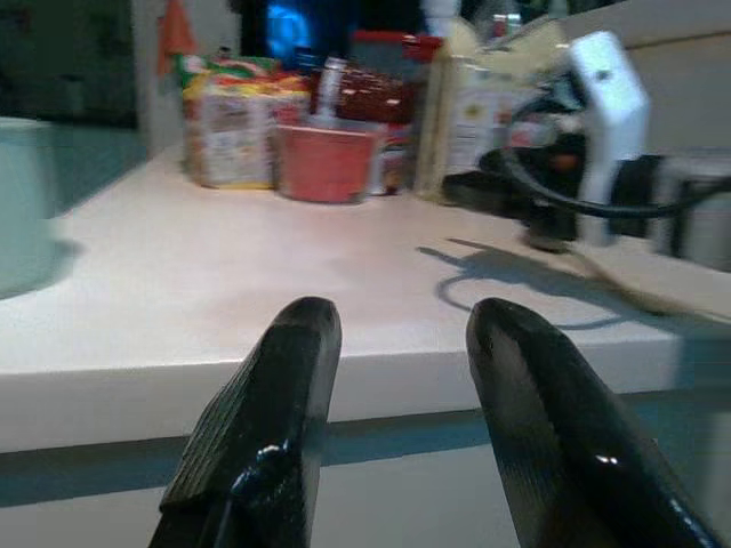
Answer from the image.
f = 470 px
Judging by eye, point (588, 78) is 241 millimetres from the camera.
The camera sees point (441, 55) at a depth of 586 millimetres.
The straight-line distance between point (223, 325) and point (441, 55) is 501 millimetres.
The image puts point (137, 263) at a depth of 296 millimetres.
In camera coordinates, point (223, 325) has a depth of 221 millimetres.
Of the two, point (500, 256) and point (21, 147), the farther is point (500, 256).
